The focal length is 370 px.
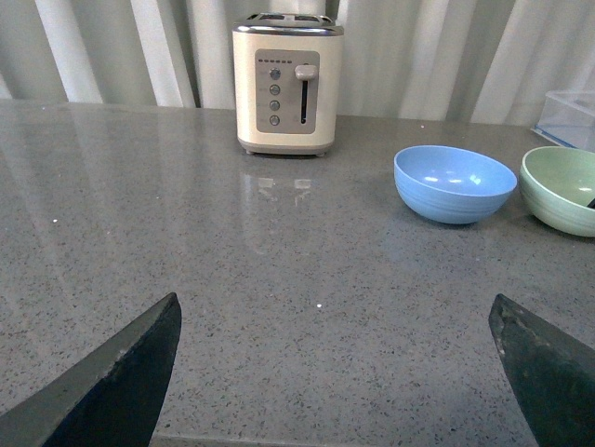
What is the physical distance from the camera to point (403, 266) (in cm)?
35.7

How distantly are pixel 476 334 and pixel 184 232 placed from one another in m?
0.29

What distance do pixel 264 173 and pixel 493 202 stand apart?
11.65 inches

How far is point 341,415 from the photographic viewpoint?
0.750 ft

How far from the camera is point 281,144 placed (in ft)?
1.81

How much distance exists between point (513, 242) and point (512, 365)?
359 millimetres

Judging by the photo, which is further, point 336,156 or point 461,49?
point 461,49

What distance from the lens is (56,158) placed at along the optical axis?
55.0 cm

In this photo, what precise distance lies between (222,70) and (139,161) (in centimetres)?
29.4

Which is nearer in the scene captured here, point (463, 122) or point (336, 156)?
point (336, 156)

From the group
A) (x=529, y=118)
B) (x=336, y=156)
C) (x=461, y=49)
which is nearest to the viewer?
(x=336, y=156)

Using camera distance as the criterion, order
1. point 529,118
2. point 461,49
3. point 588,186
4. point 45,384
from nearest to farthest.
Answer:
point 45,384 → point 588,186 → point 461,49 → point 529,118

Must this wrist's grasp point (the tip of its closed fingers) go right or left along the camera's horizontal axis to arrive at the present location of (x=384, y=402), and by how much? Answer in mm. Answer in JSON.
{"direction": "right", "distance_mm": 47}

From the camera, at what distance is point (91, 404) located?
0.208 ft

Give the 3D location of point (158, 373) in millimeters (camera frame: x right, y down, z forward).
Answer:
(-32, 34, 86)

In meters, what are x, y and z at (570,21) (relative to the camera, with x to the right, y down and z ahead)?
(0.499, -0.378, 0.674)

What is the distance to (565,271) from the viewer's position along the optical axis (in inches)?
14.14

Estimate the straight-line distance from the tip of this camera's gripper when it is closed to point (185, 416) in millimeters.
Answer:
172

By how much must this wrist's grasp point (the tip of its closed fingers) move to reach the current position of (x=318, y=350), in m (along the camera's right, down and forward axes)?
(0.007, 0.067, 0.168)

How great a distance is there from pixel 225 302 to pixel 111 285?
104mm

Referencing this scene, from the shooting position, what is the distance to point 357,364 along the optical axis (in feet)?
0.85

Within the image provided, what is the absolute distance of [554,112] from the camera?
2.284ft

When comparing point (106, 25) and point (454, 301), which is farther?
point (106, 25)

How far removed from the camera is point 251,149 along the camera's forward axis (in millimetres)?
564

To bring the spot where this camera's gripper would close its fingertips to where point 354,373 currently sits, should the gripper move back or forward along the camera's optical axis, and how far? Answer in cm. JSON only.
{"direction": "forward", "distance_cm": 15.2}

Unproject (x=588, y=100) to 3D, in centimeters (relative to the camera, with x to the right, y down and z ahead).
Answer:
(56.4, -24.8, 71.0)
